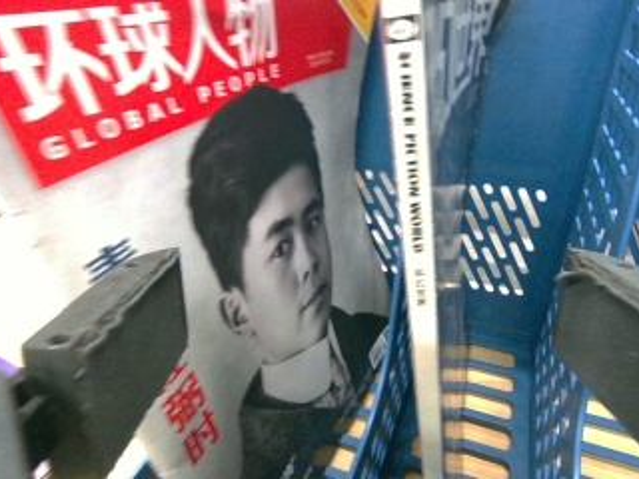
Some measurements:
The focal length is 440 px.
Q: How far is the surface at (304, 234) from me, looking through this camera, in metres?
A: 0.244 m
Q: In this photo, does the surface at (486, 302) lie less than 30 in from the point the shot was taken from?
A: yes
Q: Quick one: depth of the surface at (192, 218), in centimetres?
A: 17.1 cm
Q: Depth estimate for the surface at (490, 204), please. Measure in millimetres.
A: 289 mm
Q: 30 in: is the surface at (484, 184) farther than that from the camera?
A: no
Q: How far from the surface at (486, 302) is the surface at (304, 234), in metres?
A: 0.167 m
